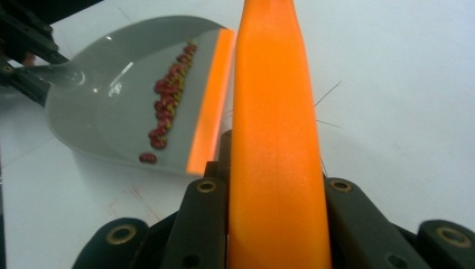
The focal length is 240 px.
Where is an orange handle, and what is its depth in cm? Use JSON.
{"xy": [278, 209], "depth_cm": 6.5}
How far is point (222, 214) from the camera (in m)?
0.065
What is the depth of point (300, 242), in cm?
6.2
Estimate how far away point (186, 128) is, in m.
0.224
